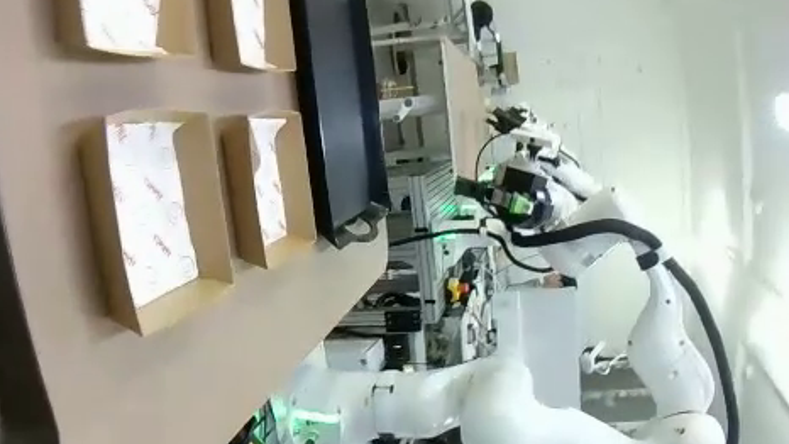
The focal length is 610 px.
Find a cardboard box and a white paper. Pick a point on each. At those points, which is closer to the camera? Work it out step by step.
Cardboard box: pixel (241, 160), depth ≈ 53.3 cm
White paper: pixel (144, 168), depth ≈ 42.3 cm
Comparison: 42.3 < 53.3
Closer: white paper
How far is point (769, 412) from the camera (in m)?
3.189
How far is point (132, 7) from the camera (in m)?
0.398
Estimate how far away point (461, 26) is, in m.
3.433
